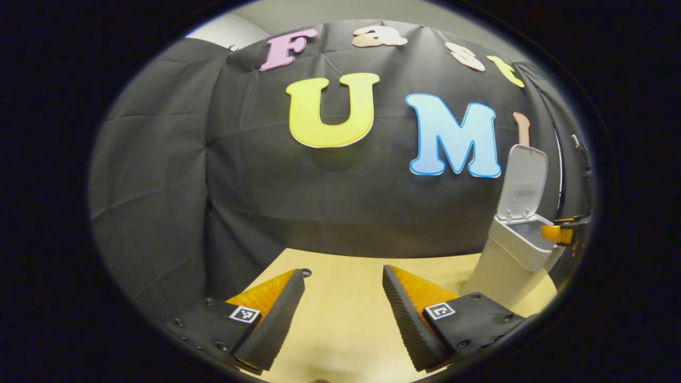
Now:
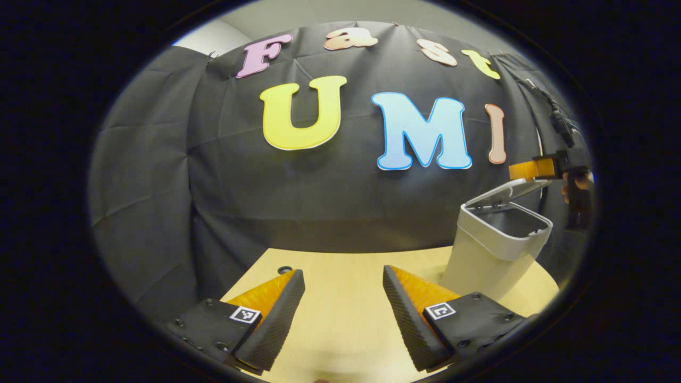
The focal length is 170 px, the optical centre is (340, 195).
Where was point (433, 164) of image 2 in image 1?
[464, 171]
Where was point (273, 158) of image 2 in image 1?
[298, 156]
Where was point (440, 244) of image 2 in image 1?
[465, 252]
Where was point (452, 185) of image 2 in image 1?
[482, 193]
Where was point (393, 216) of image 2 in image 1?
[421, 222]
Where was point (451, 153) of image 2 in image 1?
[483, 161]
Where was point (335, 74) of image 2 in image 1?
[366, 71]
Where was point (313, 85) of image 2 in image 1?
[344, 81]
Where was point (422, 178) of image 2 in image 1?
[453, 185]
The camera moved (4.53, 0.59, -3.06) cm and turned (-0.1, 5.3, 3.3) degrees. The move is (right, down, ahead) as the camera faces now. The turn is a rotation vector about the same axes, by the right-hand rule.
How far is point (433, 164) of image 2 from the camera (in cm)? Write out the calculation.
Match in image 1: (464, 171)
Lens distortion: too large to triangulate
Estimated depth ≈ 54.9 cm
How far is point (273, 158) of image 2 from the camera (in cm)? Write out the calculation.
Match in image 1: (298, 156)
Lens distortion: too large to triangulate
Estimated depth ≈ 60.7 cm
